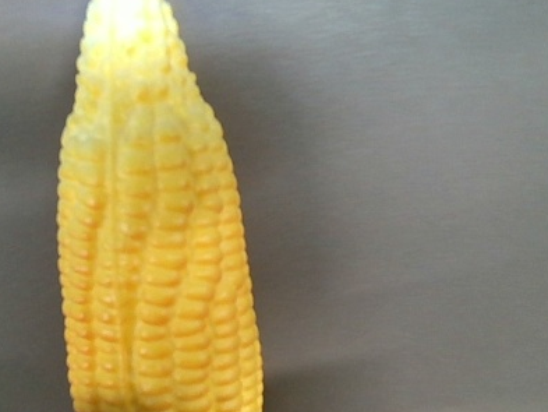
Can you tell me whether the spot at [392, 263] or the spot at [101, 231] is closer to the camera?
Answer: The spot at [101, 231]
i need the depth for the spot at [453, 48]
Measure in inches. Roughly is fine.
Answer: 6 inches
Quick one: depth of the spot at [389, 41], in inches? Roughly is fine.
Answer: 6 inches
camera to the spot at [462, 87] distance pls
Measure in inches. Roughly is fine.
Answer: 6 inches
